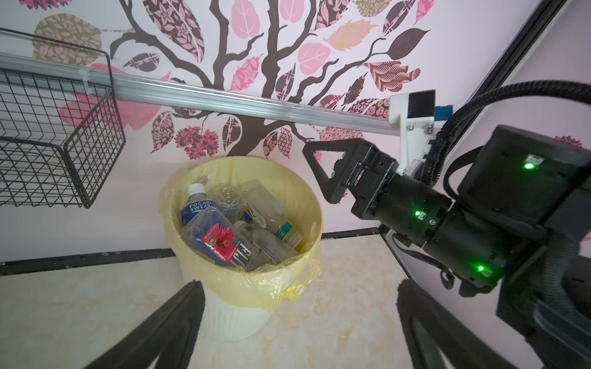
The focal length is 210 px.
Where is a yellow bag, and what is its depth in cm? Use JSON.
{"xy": [247, 290], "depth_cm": 26.2}
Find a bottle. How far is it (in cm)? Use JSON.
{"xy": [198, 203], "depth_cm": 36.2}
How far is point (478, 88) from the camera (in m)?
0.584
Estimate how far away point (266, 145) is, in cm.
50.6
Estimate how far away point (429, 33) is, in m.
0.445
